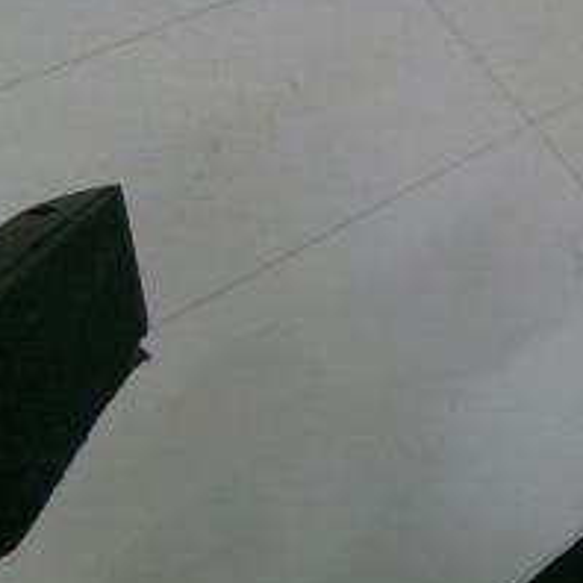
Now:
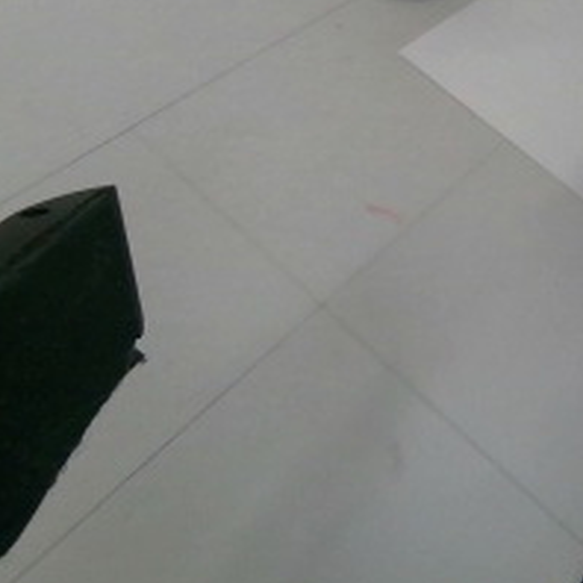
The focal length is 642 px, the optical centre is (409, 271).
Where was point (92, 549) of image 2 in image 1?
[315, 267]
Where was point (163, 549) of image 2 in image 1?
[371, 282]
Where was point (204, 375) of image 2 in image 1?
[421, 157]
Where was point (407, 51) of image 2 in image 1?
out of view
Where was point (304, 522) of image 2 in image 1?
[491, 293]
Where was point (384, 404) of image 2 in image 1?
[575, 218]
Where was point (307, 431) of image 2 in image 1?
[504, 222]
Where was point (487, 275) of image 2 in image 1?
out of view
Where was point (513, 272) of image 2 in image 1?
out of view
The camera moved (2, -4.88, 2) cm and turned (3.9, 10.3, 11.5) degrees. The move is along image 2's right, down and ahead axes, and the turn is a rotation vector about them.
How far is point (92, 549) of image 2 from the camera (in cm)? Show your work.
Same point in image 1: (315, 267)
Lens distortion: small
Without the rotation = (315, 267) rotated by (-3.9, -10.3, -11.5) degrees = (199, 343)
Disparity in y = 343 - 549 = -206 px
Pixels from centre = 343 - 271 = 72 px
Depth = (focal length * move down - pixels from centre * move ahead) / disparity = (642 * (-4.88) - 72 * 2) / (-206) = (-3132.96 - 144) / (-206) = -3276.96 / (-206) = 15.9 cm
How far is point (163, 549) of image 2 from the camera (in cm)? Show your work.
Same point in image 1: (371, 282)
Lens distortion: small
Without the rotation = (371, 282) rotated by (-3.9, -10.3, -11.5) degrees = (261, 346)
Disparity in y = 346 - 549 = -203 px
Pixels from centre = 346 - 271 = 75 px
Depth = (focal length * move down - pixels from centre * move ahead) / disparity = (642 * (-4.88) - 75 * 2) / (-203) = (-3132.96 - 150) / (-203) = -3282.96 / (-203) = 16.2 cm
